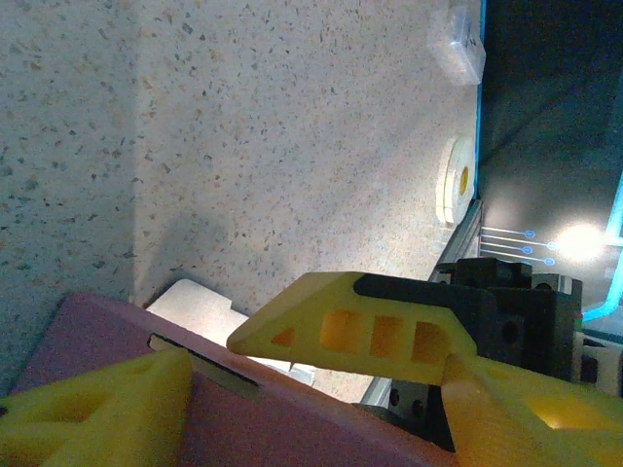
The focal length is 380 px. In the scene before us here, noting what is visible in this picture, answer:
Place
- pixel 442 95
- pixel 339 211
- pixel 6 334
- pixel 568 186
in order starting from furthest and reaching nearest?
1. pixel 568 186
2. pixel 442 95
3. pixel 339 211
4. pixel 6 334

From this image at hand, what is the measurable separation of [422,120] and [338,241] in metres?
0.187

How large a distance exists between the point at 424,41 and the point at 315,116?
0.197 metres

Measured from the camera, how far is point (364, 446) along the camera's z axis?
0.082m

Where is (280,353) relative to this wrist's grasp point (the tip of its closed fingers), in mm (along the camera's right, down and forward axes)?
(-9, -4, 2)

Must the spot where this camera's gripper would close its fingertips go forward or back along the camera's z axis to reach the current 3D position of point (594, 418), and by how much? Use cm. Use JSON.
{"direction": "back", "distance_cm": 3.0}

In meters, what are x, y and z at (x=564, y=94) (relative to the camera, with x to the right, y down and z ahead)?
(0.372, -0.203, 0.552)

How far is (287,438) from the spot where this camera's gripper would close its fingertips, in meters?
0.016

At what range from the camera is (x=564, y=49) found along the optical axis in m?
0.525

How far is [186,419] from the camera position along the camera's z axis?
9.1 centimetres

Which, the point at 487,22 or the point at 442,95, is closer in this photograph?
the point at 442,95

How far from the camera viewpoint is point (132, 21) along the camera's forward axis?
5.22 inches

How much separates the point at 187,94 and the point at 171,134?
18mm

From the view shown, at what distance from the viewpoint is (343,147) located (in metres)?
0.266

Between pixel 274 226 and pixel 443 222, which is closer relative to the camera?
pixel 274 226

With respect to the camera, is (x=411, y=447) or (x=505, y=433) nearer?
(x=505, y=433)

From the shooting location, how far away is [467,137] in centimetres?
53.5

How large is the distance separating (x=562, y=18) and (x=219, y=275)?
0.591 meters

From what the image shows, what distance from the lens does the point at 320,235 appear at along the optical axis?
26.1cm

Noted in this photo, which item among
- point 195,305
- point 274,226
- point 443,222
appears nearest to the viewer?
point 195,305

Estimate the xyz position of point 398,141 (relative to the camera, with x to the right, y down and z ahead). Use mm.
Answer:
(79, -83, 344)

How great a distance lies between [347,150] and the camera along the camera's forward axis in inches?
10.64

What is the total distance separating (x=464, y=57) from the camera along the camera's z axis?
423 mm

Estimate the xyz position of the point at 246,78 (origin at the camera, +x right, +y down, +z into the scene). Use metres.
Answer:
(-0.031, -0.074, 0.181)

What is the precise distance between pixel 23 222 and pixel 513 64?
2.130 feet

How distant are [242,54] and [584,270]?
2.408 feet

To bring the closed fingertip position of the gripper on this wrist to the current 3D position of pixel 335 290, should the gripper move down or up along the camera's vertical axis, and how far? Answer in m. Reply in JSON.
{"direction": "up", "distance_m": 0.019}
